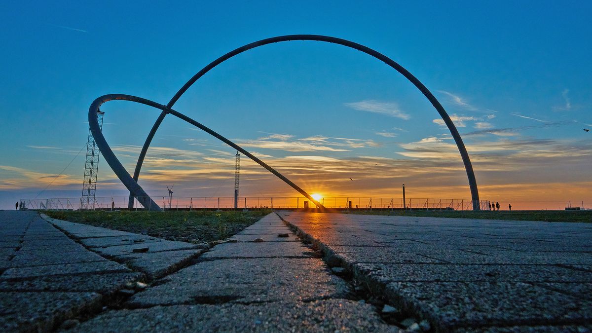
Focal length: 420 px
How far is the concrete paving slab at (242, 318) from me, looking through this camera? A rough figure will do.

Roughly 39 centimeters.

